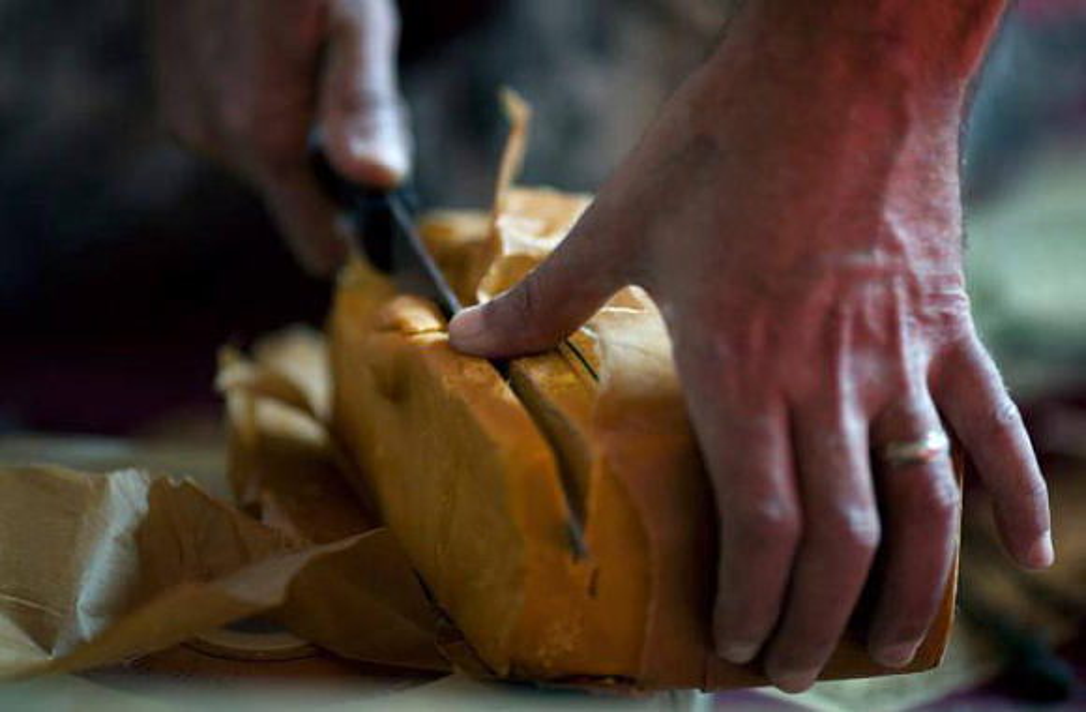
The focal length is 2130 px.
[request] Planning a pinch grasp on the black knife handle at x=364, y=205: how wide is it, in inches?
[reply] 1.0
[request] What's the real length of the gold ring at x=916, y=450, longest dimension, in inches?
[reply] 0.8
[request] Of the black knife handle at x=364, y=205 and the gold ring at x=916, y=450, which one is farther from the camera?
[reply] black knife handle
